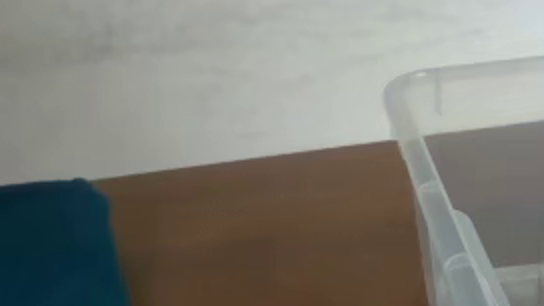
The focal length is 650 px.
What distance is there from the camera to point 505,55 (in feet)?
1.957

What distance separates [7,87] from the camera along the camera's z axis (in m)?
0.618

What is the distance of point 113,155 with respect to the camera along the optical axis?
2.101 feet

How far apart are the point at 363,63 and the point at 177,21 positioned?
0.169 metres

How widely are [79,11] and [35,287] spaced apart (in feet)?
0.922

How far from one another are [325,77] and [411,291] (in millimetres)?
262

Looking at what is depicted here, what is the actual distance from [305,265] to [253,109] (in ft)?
0.699

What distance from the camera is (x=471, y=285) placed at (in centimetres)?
17.8

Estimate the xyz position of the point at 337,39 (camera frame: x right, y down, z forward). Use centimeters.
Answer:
(5.9, -10.0, 59.5)

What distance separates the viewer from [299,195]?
550 mm

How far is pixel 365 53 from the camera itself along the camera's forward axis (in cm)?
59.9

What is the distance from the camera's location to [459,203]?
377mm

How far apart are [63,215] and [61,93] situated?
19.4 centimetres

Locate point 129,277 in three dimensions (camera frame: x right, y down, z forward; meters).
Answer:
(-0.103, 0.091, 0.472)

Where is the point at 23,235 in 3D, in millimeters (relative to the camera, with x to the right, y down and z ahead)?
(-164, 56, 439)

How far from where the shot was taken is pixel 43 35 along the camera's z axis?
59.9 cm

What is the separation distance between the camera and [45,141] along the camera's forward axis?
63.6 centimetres

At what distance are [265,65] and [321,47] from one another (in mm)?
53
